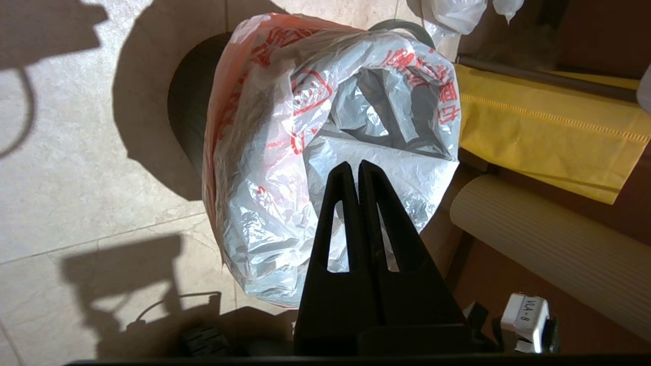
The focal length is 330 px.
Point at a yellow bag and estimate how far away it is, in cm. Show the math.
Position in the image: (563, 135)
Edge pixels: (535, 178), (555, 87)
Apparent size = √((555 - 535)² + (178 - 87)²) = 93 px
Actual size ≈ 15.8 cm
Depth = focal length · actual size / apparent size = 330 · 15.8 / 93 = 56.1 cm
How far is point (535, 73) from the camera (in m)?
0.576
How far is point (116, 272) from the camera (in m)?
0.488
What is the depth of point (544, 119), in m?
0.552
